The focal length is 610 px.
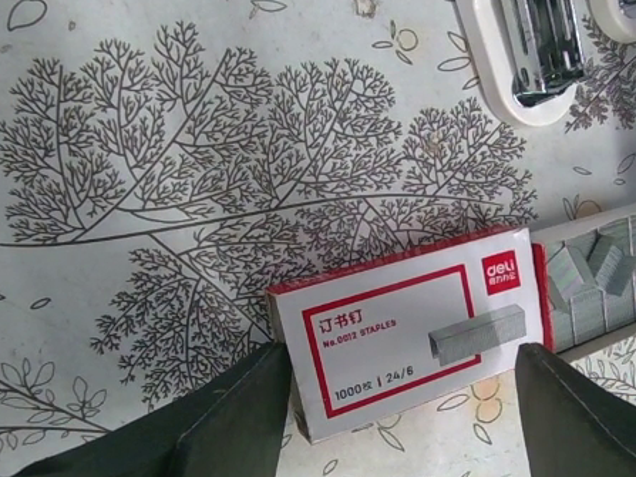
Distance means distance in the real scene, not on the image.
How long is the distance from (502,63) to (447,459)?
112 millimetres

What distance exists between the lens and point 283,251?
153mm

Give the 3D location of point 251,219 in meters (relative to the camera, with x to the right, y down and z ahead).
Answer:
(-0.015, -0.004, 0.150)

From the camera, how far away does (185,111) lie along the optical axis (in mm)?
144

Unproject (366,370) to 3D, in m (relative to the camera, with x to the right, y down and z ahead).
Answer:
(0.012, 0.032, 0.145)

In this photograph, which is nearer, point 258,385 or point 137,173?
point 258,385

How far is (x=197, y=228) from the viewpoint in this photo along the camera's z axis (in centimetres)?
14.7

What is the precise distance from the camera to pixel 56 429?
0.465 feet

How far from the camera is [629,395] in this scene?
191mm

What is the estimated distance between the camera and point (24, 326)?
13.9cm

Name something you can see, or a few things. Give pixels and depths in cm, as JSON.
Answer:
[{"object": "red-and-white box sleeve", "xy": [406, 329], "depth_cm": 14.7}]

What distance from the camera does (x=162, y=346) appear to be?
0.481 ft

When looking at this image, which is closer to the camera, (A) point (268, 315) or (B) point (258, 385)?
(B) point (258, 385)

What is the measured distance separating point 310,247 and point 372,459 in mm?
61

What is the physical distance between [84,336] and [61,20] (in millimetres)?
66

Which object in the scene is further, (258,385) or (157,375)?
(157,375)

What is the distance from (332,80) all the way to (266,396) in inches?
3.04

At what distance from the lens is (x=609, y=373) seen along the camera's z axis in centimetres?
18.7
